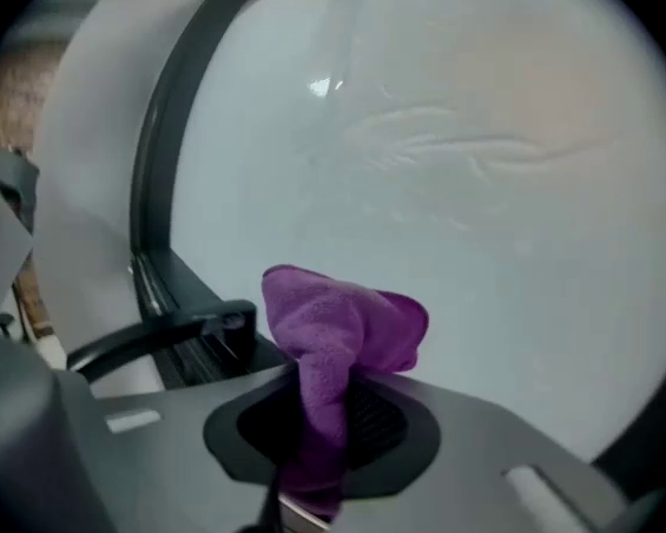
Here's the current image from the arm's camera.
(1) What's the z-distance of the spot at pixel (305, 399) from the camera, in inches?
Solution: 2.9
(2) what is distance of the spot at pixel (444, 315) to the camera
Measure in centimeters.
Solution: 11.1
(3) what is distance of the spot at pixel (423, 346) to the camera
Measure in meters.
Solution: 0.118
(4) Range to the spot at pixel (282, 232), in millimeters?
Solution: 178
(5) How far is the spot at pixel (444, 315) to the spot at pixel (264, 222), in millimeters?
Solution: 193
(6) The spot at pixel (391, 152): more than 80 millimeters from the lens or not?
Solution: Yep
